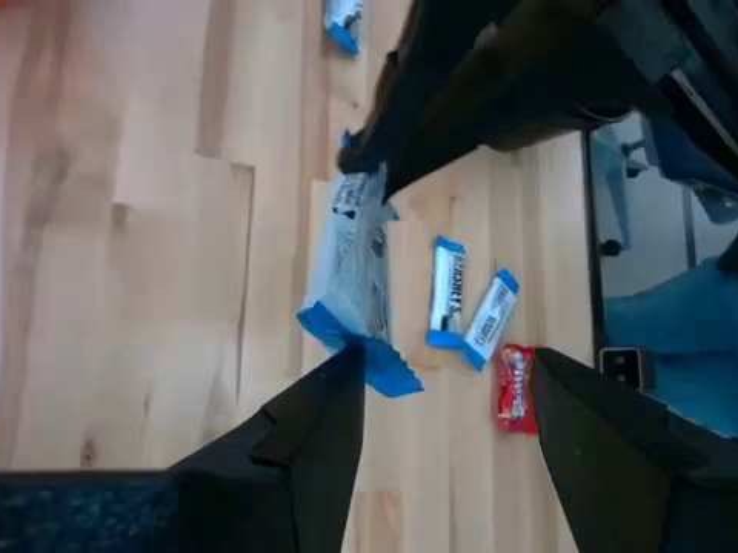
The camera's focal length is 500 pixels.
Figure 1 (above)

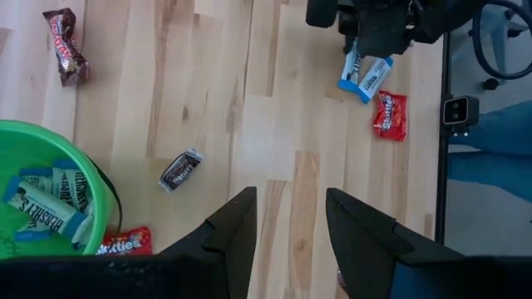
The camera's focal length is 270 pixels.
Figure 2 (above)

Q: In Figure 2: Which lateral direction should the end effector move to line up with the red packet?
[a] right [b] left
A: [a]
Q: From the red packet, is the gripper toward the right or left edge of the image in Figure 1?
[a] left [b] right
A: [a]
